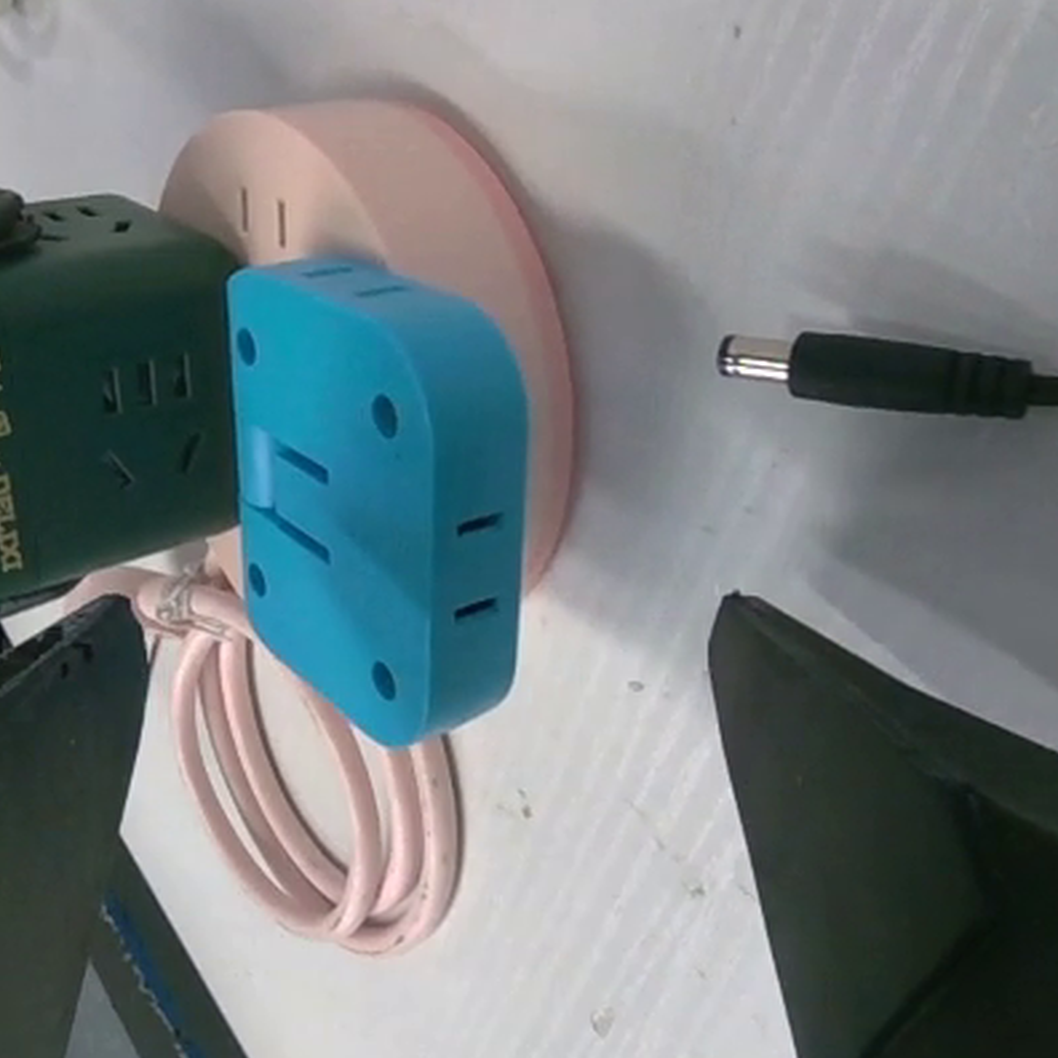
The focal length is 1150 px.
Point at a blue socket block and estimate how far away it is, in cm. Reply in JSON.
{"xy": [380, 394], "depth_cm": 14.7}
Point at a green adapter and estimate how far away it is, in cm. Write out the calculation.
Pixel: (36, 359)
Edge pixels: (26, 254), (99, 564)
Size in pixels = √((99 − 26)² + (564 − 254)²) = 318 px
Physical size ≈ 5.3 cm
Distance from the camera = focal length × physical size ÷ size in pixels = 1150 × 5.3 ÷ 318 = 19.2 cm
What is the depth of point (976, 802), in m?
0.078
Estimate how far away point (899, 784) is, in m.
0.088
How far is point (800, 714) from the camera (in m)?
0.113
